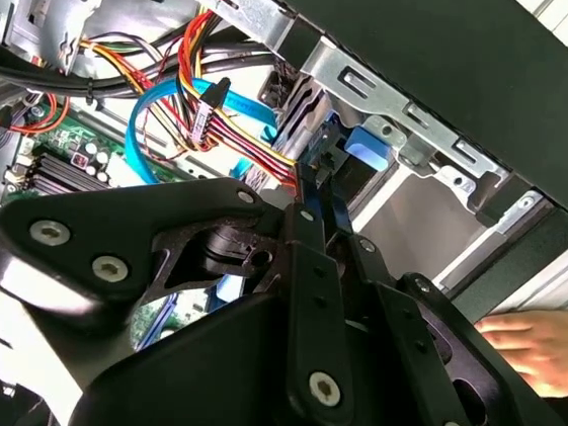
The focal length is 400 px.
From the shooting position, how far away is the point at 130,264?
74 millimetres

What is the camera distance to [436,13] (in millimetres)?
113

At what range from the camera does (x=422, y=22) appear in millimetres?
114

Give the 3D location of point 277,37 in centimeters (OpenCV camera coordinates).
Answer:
(-0.2, -5.3, 12.1)

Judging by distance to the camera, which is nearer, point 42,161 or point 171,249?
point 171,249

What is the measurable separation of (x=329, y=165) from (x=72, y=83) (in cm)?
17.0

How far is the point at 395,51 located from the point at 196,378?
0.103 m

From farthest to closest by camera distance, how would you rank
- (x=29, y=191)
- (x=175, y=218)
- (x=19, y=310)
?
(x=29, y=191) → (x=175, y=218) → (x=19, y=310)

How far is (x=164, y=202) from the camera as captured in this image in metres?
0.095

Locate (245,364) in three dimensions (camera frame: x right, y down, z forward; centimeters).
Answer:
(-0.7, 2.7, 7.1)

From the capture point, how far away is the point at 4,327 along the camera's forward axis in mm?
73

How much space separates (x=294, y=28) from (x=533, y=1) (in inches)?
9.34

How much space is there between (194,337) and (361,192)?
0.109 m

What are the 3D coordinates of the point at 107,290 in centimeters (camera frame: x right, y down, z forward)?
(-3.0, 1.3, 6.7)

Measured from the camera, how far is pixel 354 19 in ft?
0.375

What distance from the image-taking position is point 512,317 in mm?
387

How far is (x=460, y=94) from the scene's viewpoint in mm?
124

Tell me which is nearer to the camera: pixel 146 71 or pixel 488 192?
pixel 488 192

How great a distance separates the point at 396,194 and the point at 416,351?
212 mm

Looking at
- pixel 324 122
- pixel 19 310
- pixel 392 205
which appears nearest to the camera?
pixel 19 310

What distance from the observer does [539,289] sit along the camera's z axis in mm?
384

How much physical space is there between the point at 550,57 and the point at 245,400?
0.127 meters

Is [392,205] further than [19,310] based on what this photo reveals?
Yes
